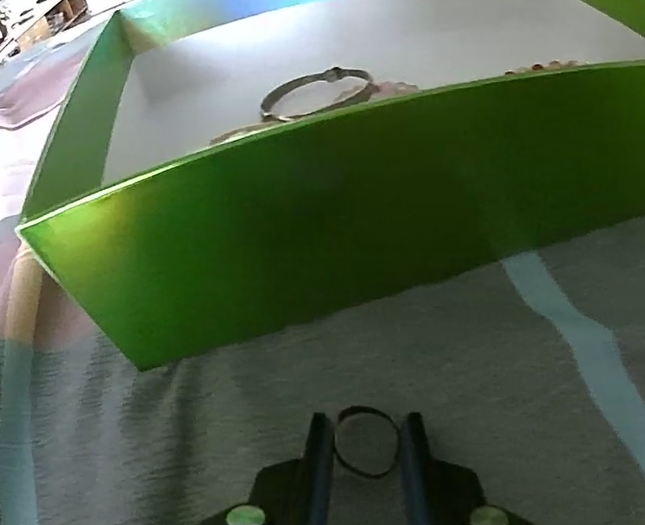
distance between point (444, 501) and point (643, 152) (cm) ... 13.3
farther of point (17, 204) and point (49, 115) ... point (49, 115)
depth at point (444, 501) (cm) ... 7.8
